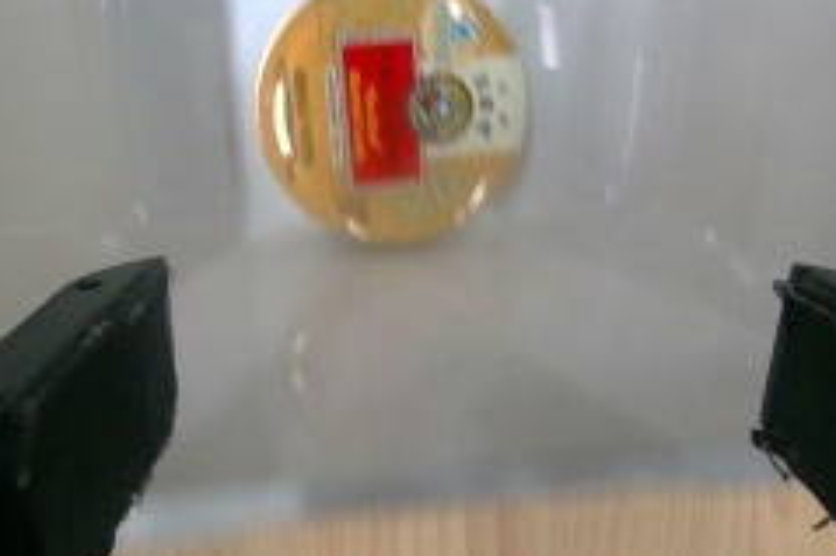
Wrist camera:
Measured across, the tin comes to three inches.
